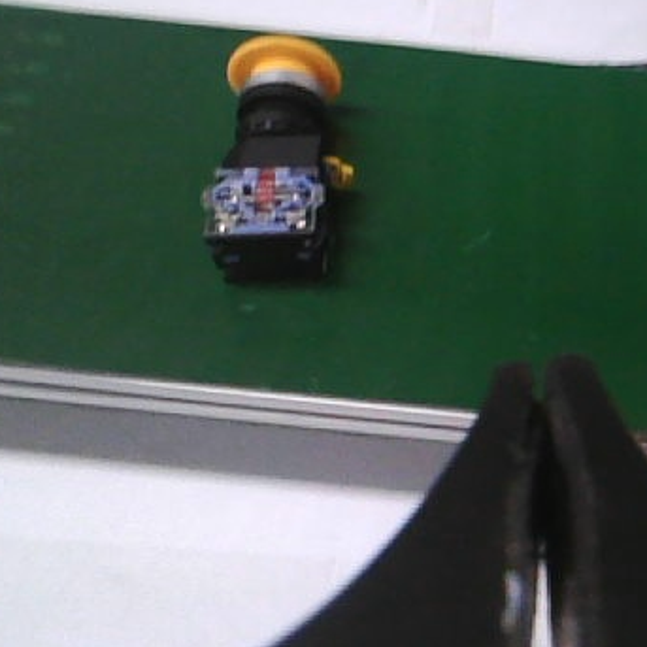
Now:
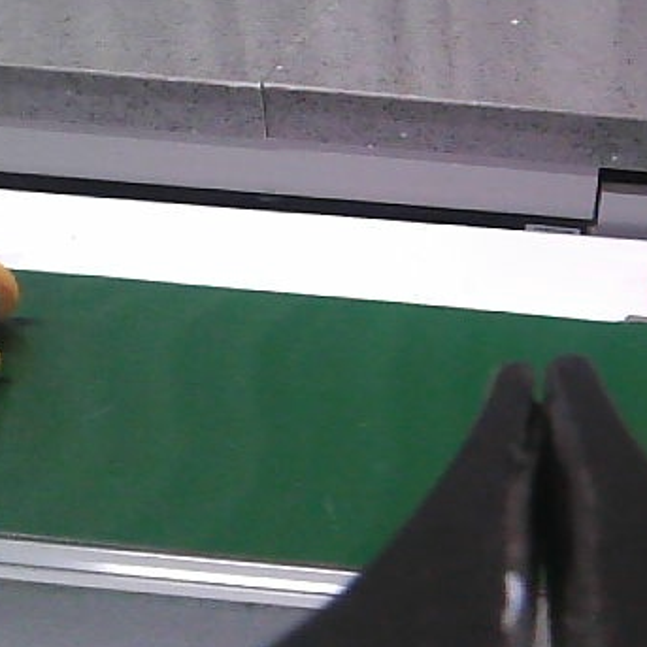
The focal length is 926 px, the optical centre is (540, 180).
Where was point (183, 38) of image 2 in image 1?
out of view
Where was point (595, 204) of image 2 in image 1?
out of view
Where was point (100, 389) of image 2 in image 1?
[37, 160]
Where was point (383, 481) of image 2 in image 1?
[378, 288]
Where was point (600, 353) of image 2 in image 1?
[639, 116]
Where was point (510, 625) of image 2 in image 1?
on the gripper
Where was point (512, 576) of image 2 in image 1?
on the gripper
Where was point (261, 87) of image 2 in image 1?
out of view
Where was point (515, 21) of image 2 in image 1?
out of view
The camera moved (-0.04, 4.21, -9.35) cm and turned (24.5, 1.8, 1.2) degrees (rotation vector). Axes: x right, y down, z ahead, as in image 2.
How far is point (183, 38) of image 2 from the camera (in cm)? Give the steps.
Same point in image 1: out of view, so can't triangulate
Depth by eye ≈ 65.1 cm
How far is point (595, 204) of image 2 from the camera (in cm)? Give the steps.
Same point in image 1: out of view, so can't triangulate
Depth by eye ≈ 63.7 cm
